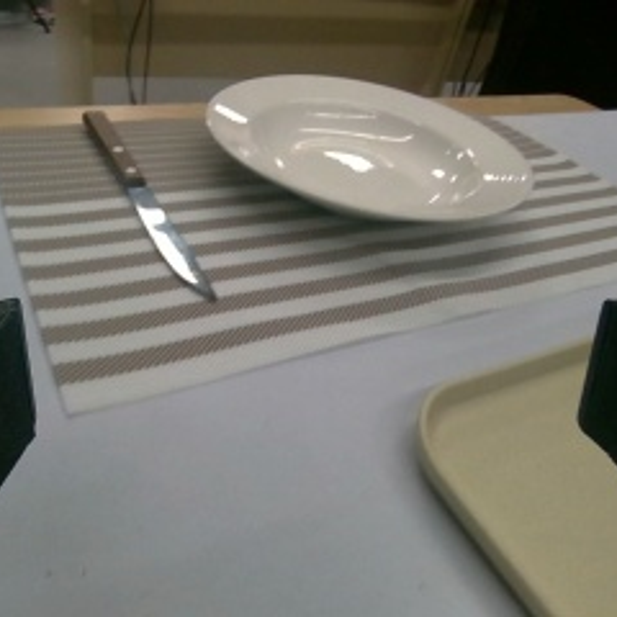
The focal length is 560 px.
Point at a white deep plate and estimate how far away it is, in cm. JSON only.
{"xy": [353, 142], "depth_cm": 41.7}
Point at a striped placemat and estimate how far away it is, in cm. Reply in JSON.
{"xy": [332, 278], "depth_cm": 29.3}
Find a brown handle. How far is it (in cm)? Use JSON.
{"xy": [96, 122], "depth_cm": 38.2}
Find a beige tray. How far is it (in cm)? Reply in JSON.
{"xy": [592, 554], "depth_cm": 19.0}
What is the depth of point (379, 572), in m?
0.175
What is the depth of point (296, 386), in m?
0.231
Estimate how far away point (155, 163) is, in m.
0.369
